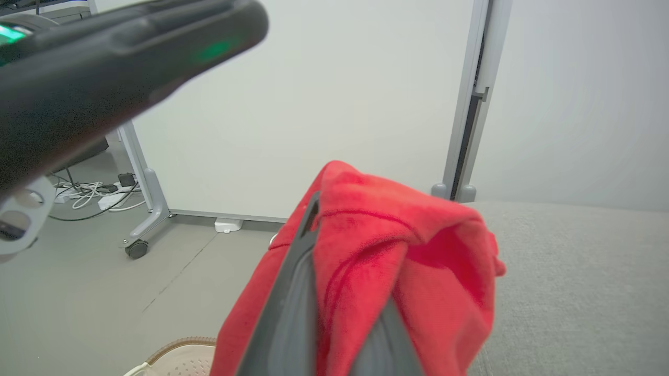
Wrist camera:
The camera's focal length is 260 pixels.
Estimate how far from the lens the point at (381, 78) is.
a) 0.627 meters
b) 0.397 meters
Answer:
a)
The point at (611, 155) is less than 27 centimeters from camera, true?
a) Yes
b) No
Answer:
b)
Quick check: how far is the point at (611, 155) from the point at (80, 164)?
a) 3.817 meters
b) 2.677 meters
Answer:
b)
